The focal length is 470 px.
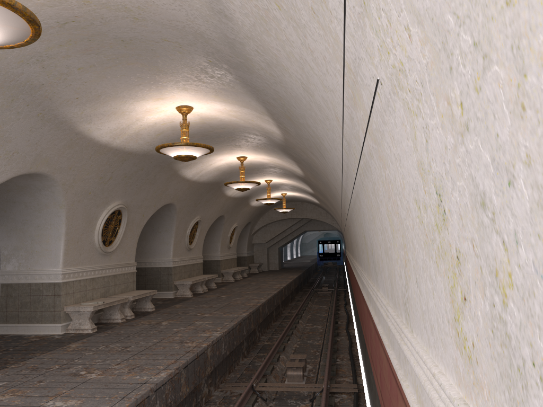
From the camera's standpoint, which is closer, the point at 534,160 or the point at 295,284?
the point at 534,160

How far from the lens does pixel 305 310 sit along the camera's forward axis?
18.3 metres

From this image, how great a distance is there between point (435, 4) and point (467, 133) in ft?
0.64

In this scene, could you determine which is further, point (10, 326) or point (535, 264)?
point (10, 326)

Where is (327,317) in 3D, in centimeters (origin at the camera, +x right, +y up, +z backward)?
(203, -411, -1692)

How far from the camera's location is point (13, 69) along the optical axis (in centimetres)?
558

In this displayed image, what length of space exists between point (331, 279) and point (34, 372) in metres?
30.9

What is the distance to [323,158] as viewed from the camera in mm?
6339

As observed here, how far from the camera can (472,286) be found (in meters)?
0.82

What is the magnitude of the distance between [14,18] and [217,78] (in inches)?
126

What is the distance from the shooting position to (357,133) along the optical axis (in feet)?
7.35

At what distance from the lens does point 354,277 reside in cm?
1023

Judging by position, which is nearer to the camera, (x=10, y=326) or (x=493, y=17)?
(x=493, y=17)

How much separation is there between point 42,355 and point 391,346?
6433 mm

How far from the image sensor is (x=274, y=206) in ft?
88.2

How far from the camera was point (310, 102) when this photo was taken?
12.6 feet

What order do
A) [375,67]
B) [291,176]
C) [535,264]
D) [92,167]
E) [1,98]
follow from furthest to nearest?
[291,176]
[92,167]
[1,98]
[375,67]
[535,264]

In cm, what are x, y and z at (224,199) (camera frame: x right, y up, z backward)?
(-179, 15, -1797)

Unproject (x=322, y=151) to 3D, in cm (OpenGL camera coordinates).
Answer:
(62, 64, -580)

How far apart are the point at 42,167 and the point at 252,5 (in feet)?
19.3

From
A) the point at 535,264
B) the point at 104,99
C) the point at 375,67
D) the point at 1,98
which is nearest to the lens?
the point at 535,264

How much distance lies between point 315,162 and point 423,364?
694cm

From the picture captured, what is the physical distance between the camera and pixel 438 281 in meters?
1.12
